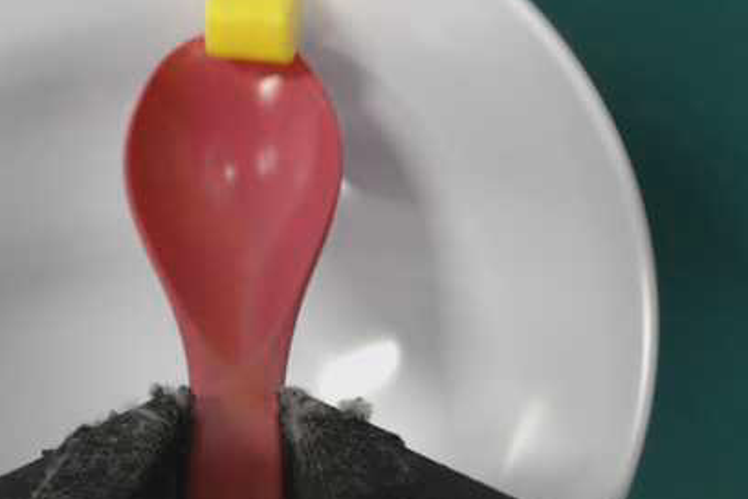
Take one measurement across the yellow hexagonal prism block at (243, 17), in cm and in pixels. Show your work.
Actual size: about 1.5 cm
Edge pixels: (206, 17), (297, 17)
Size in pixels = 297 - 206 = 91 px
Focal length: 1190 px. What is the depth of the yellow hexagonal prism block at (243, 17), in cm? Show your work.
Distance from the camera = focal length * actual size / size in pixels = 1190 * 1.5 / 91 = 19.6 cm
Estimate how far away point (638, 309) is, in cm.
18.8
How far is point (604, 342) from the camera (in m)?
0.197
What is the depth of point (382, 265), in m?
0.241
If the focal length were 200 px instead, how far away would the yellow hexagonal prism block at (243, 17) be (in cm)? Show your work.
Distance from the camera = focal length * actual size / size in pixels = 200 * 1.5 / 91 = 3.3 cm
